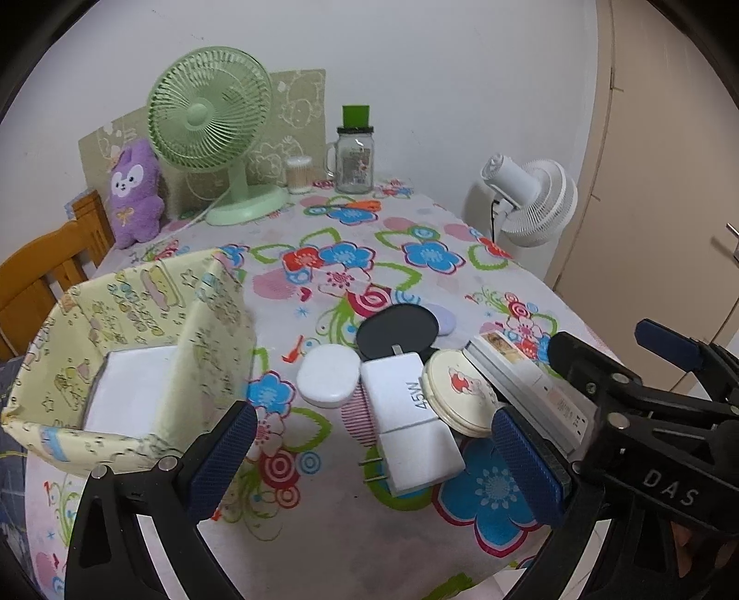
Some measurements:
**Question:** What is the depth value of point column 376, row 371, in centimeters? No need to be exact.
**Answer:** 20 centimeters, roughly.

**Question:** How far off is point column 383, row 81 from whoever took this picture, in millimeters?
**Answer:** I'd estimate 486 millimeters.

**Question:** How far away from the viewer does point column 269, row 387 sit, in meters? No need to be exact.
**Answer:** 0.21 meters or so.

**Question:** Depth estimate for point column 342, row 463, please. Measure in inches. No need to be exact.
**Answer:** Around 7 inches.

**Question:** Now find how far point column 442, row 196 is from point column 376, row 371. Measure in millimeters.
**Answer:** 734 millimeters

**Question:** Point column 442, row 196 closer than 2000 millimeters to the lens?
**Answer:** yep

